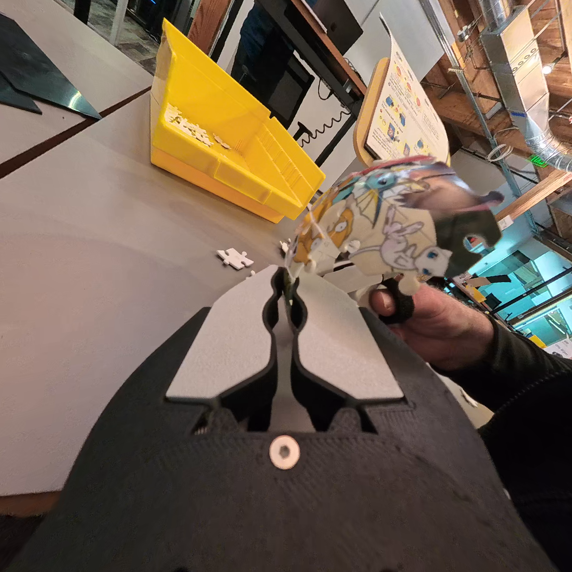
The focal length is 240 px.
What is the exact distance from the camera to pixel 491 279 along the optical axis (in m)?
3.592

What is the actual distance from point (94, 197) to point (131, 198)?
0.100ft

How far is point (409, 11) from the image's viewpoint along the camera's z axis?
340.5 centimetres

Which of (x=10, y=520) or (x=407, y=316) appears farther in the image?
(x=407, y=316)

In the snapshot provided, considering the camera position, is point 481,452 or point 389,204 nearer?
point 481,452

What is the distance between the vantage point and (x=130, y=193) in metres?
0.214

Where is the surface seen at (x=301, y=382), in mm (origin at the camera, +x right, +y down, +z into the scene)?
(4, 28, 70)

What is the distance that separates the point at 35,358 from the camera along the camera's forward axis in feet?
0.340

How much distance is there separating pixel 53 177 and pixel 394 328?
1.000ft

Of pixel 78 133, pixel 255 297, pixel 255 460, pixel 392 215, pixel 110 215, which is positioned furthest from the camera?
pixel 78 133

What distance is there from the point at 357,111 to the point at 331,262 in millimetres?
2020

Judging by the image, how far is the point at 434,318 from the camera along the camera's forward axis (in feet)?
0.708

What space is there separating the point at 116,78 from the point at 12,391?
0.521 metres

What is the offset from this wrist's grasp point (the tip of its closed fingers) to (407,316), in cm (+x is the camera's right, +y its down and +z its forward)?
(9.8, 3.5, 5.0)

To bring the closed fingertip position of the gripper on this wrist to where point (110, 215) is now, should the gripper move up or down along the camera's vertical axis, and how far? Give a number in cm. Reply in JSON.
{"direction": "up", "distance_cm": 4.4}

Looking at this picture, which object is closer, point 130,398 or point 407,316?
point 130,398

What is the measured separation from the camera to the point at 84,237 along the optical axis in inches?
6.16

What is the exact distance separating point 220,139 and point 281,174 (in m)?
0.176

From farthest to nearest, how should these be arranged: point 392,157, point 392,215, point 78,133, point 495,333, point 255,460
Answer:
point 392,157, point 495,333, point 78,133, point 392,215, point 255,460

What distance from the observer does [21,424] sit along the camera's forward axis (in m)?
0.089

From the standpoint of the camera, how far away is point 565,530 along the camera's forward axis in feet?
0.456

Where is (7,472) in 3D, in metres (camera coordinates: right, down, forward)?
(-0.094, 0.063, 0.081)

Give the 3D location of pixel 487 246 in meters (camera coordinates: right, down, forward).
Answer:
(0.059, -0.012, 0.071)

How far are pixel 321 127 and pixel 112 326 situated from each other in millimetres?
2685

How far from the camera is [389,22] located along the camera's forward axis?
346.4cm

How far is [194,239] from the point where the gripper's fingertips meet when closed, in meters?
0.127

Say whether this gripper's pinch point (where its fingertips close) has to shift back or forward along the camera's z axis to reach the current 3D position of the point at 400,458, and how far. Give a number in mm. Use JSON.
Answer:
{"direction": "back", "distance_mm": 95}
